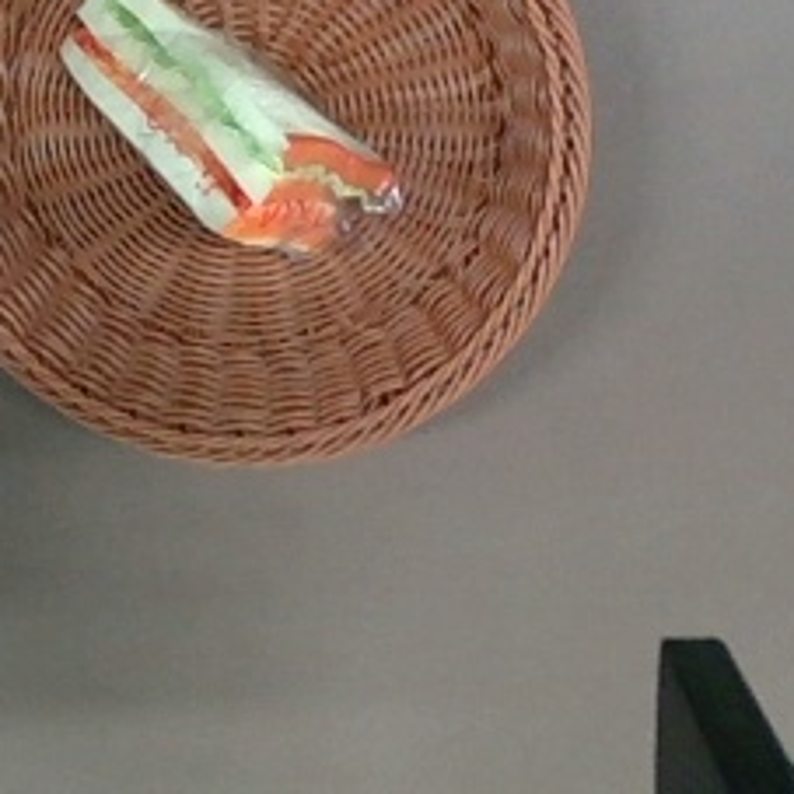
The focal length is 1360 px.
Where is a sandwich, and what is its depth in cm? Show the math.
Location: (229, 113)
Edge pixels: (171, 187), (266, 70)
Apparent size = sqrt((266 - 171)^2 + (187 - 70)^2) = 151 px
Actual size ≈ 5.8 cm
Depth = focal length * actual size / apparent size = 1360 * 5.8 / 151 = 52.2 cm
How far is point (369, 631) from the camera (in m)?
0.67
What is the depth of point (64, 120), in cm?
60.6
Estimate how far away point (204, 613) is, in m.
0.67
